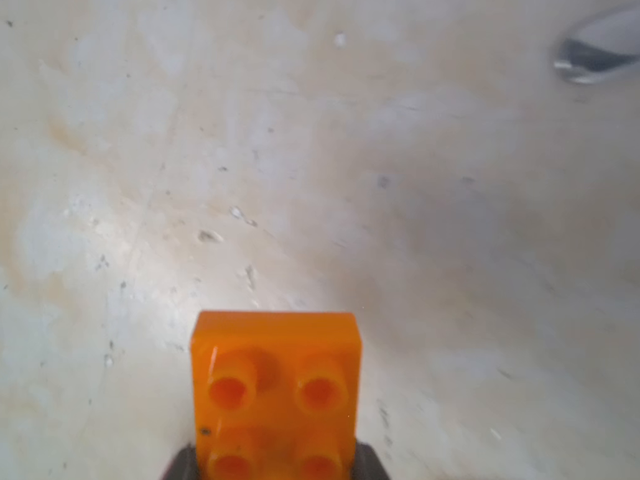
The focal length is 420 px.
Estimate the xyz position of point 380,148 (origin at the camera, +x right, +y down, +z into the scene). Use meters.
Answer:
(0.019, -0.028, 0.139)

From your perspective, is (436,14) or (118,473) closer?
(436,14)

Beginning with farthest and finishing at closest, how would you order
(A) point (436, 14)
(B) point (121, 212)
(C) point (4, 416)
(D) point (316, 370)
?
(C) point (4, 416)
(B) point (121, 212)
(A) point (436, 14)
(D) point (316, 370)

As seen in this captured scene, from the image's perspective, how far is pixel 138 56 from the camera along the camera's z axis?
13.8cm

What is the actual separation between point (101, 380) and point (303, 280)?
93 millimetres

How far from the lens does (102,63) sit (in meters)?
0.140

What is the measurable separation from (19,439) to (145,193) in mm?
121

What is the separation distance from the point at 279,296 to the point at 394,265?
4.1 centimetres

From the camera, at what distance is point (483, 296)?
146 mm

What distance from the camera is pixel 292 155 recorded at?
0.141 meters

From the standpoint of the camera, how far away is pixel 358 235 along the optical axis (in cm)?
14.5

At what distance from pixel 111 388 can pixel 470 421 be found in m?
0.137

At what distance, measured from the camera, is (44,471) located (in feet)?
0.581

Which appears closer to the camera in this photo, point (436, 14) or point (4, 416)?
point (436, 14)

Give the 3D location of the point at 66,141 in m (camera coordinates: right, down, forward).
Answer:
(-0.096, -0.034, 0.147)

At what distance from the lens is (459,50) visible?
131mm

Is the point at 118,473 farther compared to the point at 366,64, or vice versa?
the point at 118,473

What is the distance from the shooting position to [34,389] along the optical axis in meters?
0.169

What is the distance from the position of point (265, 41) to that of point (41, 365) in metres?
0.151

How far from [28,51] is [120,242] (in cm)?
7.4

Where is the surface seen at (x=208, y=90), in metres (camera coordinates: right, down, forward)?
(-0.039, -0.048, 0.139)

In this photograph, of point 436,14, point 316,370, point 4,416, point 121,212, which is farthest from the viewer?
point 4,416

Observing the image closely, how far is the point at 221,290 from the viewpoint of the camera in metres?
0.153
